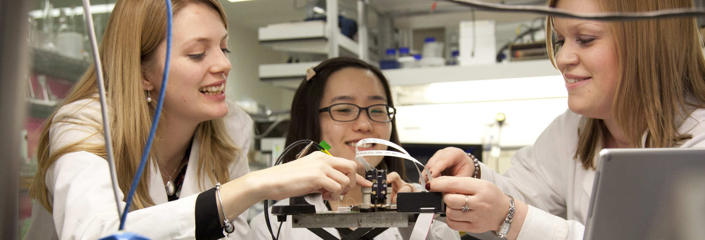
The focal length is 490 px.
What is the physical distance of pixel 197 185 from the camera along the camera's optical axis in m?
1.22

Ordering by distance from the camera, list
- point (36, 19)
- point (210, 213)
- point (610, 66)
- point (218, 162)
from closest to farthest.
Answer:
point (210, 213) < point (610, 66) < point (218, 162) < point (36, 19)

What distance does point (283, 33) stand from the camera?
2441 millimetres

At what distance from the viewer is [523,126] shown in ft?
9.58

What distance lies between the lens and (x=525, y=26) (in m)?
3.44

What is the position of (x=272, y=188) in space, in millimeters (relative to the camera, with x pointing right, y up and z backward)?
(-133, -115, -812)

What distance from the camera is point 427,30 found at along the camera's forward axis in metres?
3.62

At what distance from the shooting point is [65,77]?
2254 mm

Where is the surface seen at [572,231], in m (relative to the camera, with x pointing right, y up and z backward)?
(0.41, -0.21, -0.91)

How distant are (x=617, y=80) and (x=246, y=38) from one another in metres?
2.77

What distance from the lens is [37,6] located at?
2229 millimetres

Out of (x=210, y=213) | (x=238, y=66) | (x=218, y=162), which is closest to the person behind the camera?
(x=210, y=213)

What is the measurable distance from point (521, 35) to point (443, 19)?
0.56 m

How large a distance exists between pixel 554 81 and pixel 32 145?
246 cm

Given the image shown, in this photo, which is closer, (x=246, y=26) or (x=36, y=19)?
(x=36, y=19)

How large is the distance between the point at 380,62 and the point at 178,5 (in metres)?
1.92

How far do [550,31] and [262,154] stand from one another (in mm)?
2174

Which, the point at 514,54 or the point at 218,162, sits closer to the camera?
the point at 218,162

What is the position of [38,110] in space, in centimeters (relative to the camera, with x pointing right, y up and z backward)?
(-133, 4, -207)

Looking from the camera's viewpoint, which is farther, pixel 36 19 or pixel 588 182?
pixel 36 19

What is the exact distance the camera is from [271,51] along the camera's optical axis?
387cm

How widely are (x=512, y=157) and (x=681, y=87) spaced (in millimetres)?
523

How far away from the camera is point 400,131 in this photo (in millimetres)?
2988
